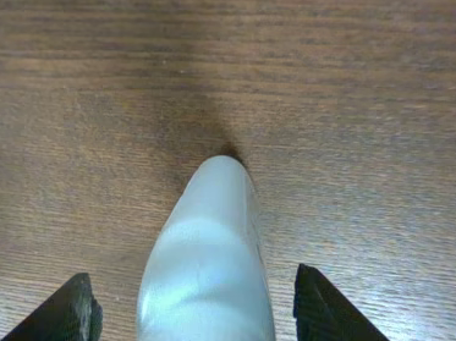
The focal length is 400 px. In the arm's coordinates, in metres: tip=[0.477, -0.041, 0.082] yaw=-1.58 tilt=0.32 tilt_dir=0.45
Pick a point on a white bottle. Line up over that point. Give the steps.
White bottle: pixel (207, 330)
Spot straight below the gripper: (176, 295)
Error right in the picture ≈ 0.009 m
Error up in the picture ≈ 0.001 m
Picture right, in the arm's axes = (cos(yaw), sin(yaw)) = (cos(-1.58), sin(-1.58)) = (-0.009, -1.000)
Picture up, in the arm's axes = (-sin(yaw), cos(yaw)) = (1.000, -0.009)
Move = error right * picture right + error up * picture up = 0.009 * (-0.009, -1.000) + 0.001 * (1.000, -0.009) = (0.001, -0.009) m
Goal = tip + move = (0.477, -0.041) + (0.001, -0.009) = (0.478, -0.050) m
Length of the move = sqrt(0.001^2 + (-0.009)^2) = 0.009 m
Lined up already (within 0.02 m)? 0.009 < 0.02, so yes
